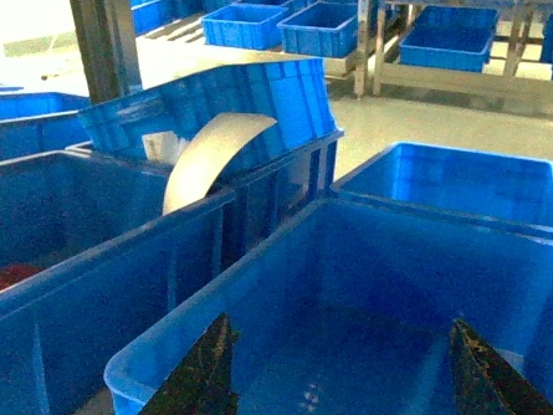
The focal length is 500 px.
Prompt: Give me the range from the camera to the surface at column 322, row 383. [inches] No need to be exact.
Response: 22 in

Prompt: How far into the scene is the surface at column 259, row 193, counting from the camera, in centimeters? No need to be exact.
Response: 79 cm

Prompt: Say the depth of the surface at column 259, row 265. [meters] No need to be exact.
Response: 0.49 m

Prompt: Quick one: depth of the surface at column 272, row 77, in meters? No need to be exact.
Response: 0.85 m

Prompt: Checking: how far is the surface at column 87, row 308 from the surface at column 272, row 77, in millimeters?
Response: 518 mm

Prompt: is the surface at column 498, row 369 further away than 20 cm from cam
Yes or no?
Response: no

